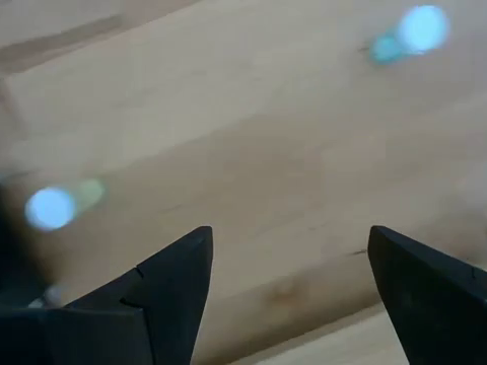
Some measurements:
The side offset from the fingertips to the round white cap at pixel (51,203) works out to 147 mm left.
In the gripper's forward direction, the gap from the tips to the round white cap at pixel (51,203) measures 100 mm.
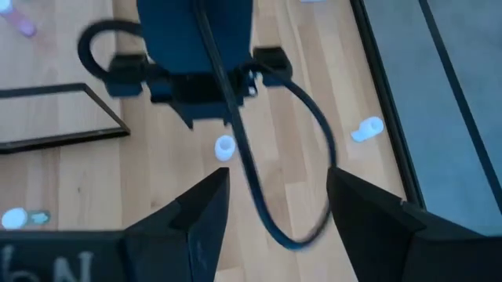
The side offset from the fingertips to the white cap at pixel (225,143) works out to 53 mm left.
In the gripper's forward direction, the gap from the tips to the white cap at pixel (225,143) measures 306 mm.
